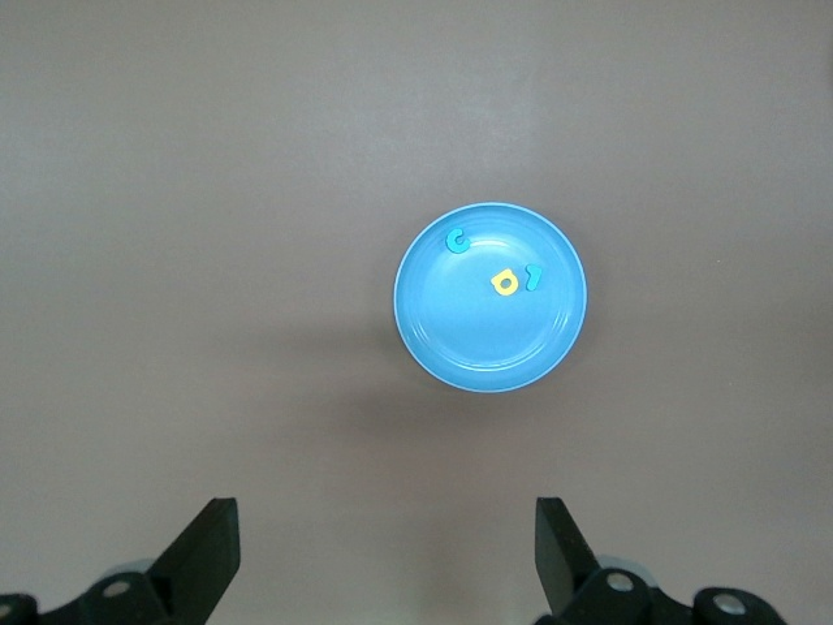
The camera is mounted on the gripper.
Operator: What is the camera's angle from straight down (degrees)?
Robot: 11
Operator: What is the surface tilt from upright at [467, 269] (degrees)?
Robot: 89
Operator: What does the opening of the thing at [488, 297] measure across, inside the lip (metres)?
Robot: 0.185
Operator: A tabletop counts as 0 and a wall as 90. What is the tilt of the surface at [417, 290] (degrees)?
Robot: 23
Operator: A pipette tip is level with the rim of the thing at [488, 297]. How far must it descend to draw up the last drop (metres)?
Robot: 0.018
